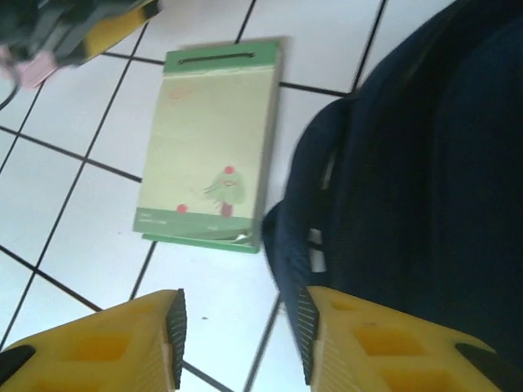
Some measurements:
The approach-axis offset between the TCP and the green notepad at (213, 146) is 17 centimeters.
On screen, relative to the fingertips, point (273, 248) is higher.
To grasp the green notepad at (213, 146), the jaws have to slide left.
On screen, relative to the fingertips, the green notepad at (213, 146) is higher.
